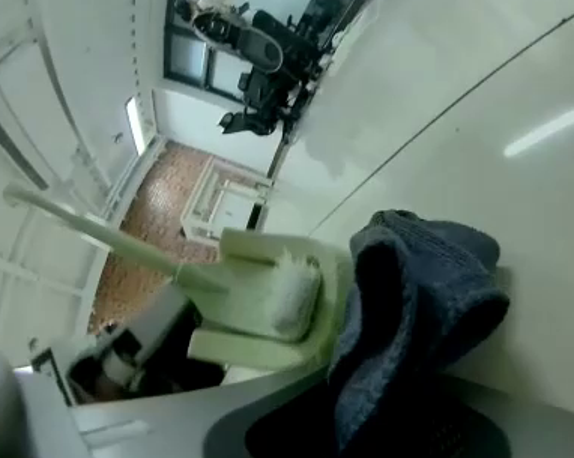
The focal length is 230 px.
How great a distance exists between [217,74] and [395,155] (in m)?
4.655

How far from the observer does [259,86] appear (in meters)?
3.376

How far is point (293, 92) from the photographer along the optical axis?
12.148 feet

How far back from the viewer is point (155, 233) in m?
4.298

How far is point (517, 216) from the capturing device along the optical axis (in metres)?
0.059

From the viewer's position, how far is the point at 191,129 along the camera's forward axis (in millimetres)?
4772

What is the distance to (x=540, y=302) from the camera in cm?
4.1

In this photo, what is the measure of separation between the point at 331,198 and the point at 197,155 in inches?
214.86

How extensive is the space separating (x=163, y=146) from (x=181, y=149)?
0.425m

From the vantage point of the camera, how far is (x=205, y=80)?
153.97 inches

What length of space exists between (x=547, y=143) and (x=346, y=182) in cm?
22.6

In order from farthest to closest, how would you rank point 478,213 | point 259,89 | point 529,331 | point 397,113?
1. point 259,89
2. point 397,113
3. point 478,213
4. point 529,331

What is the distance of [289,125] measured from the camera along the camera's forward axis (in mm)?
3383

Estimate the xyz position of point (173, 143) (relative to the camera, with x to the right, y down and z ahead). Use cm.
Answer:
(-261.1, -190.7, 514.9)

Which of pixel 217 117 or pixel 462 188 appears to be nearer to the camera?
pixel 462 188

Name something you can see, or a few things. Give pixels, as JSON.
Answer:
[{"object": "bunched dark blue cloth", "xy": [409, 316]}, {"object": "pale green toilet brush", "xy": [266, 301]}]

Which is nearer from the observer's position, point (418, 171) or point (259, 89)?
point (418, 171)

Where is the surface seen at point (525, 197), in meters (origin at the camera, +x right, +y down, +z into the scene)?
(0.091, -0.016, 0.058)
